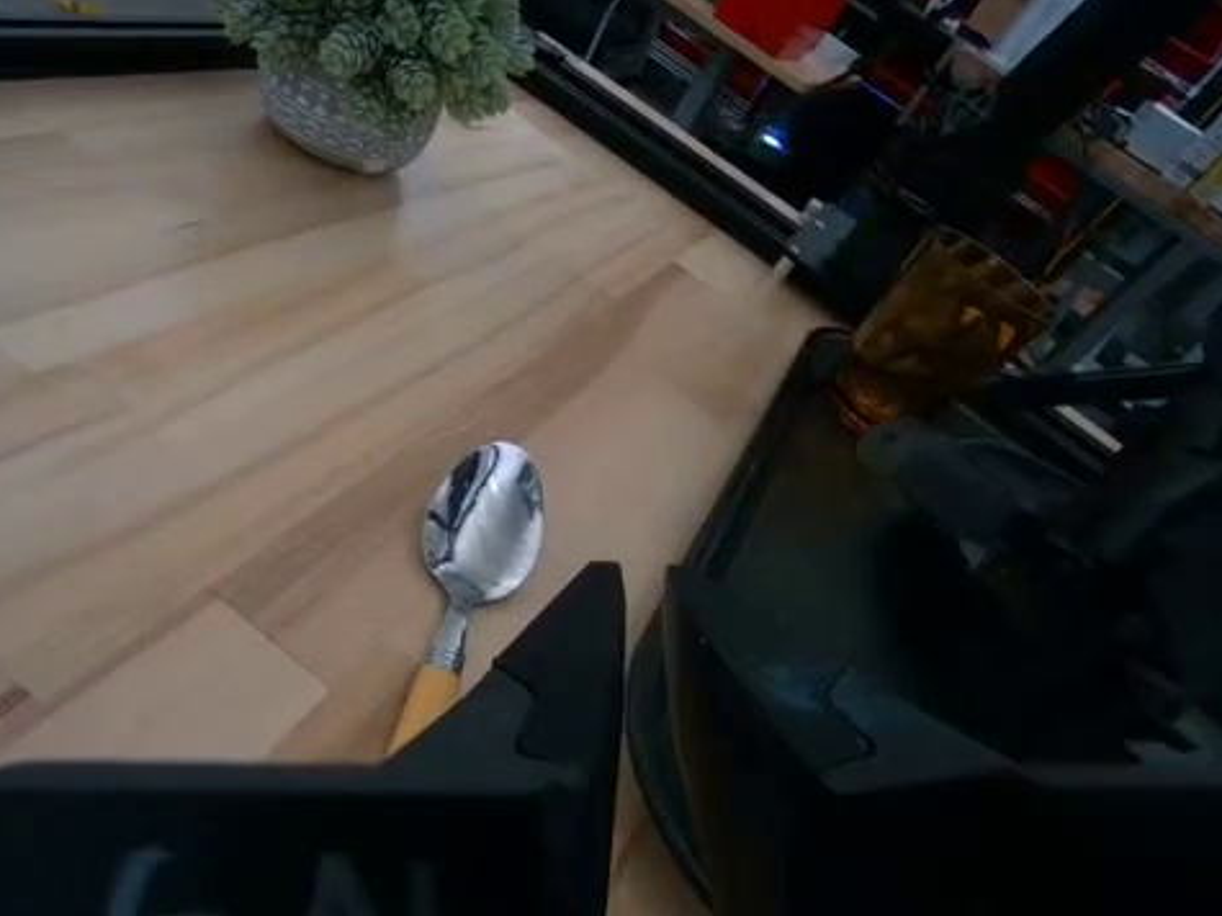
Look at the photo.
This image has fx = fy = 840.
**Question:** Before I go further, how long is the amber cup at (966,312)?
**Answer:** 12.3 cm

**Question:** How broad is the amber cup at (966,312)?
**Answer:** 7.4 cm

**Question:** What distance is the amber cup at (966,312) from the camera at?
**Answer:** 46.1 cm

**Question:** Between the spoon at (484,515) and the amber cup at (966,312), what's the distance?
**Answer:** 31.9 cm

